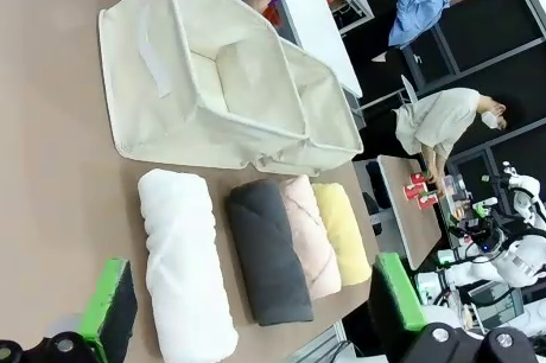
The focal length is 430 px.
### How much is the width of the dark grey towel @ x=273, y=274? Answer in a sentence.
A grasp on the dark grey towel @ x=273, y=274 requires a jaw opening of about 7.5 cm.

### Work out how far the dark grey towel @ x=273, y=274 is from the camera's viewpoint. Answer in a sentence.
Relative to the camera, the dark grey towel @ x=273, y=274 sits at a depth of 57.3 cm.

### I'm curious how long the dark grey towel @ x=273, y=274 is. Answer in a sentence.
The estimated length of the dark grey towel @ x=273, y=274 is 20.3 cm.

